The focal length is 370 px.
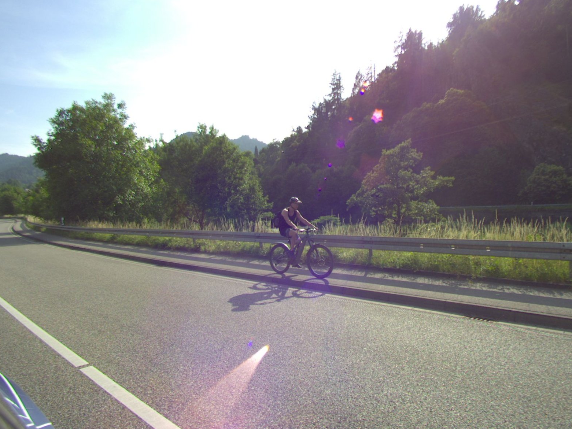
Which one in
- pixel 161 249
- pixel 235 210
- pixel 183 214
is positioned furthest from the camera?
pixel 183 214

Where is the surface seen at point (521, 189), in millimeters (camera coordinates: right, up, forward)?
(47731, 4922, 71872)

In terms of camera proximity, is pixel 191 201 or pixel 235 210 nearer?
pixel 235 210

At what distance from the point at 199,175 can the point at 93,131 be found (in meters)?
11.7

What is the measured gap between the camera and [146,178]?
3529cm

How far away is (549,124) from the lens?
74506mm

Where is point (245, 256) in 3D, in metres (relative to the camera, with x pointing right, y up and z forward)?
(-1.27, -1.30, 11.64)

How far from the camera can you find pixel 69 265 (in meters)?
12.8

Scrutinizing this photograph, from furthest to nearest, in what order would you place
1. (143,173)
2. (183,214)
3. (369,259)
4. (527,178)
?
(527,178), (183,214), (143,173), (369,259)

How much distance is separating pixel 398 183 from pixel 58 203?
27.0 metres

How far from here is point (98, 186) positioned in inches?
1229

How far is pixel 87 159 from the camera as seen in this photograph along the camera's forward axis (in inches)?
1153

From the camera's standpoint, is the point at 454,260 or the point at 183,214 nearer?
the point at 454,260

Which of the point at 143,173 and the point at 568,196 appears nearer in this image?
the point at 143,173

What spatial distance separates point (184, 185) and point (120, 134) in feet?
49.7

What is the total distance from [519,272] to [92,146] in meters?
31.3

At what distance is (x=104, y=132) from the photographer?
106ft

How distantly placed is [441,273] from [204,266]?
6.58m

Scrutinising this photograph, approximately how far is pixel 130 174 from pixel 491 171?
2870 inches

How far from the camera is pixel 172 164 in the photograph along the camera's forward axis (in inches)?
1769

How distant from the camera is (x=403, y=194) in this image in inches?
1004

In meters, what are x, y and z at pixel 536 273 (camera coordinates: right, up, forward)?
(4.49, -1.04, 6.35)

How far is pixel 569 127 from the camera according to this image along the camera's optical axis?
72451mm
